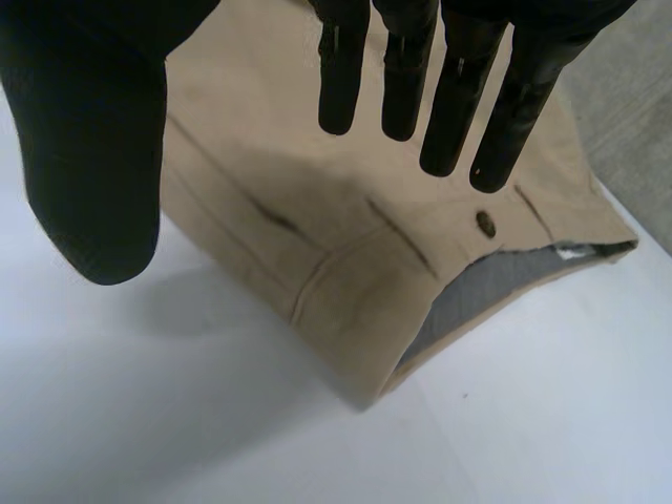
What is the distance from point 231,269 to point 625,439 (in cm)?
22.4

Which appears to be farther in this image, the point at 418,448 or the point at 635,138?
the point at 635,138

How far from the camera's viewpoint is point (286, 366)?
144 mm

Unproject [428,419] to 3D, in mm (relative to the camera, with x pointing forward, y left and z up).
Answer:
(161, -38, -67)

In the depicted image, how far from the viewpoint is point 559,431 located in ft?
0.64

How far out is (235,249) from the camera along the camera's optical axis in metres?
0.16

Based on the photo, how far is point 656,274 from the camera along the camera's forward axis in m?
0.44

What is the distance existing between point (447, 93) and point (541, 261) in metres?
0.21

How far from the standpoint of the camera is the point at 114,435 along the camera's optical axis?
108 millimetres

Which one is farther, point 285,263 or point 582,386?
point 582,386

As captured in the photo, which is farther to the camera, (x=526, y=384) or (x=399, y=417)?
(x=526, y=384)

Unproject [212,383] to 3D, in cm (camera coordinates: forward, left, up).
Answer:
(12.8, 3.7, -4.2)

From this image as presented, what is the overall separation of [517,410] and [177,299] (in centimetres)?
15.7

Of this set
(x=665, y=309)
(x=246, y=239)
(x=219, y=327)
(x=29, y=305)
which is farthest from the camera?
(x=665, y=309)

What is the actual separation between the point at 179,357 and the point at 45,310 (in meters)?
0.04

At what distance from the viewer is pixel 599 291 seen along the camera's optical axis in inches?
12.53

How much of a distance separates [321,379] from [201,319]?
4.7cm

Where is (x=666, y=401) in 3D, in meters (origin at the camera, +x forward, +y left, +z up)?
(0.267, -0.217, -0.100)

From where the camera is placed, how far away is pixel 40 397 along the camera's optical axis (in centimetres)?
10.6

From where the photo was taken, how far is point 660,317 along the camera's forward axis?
361mm

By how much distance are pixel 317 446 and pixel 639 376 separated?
25.0cm

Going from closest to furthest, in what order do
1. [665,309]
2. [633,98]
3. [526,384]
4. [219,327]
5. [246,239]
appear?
[219,327], [246,239], [526,384], [665,309], [633,98]

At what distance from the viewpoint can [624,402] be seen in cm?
23.9
